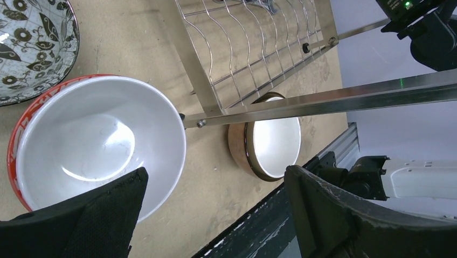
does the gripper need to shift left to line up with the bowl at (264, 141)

no

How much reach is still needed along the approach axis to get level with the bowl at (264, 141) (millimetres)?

162

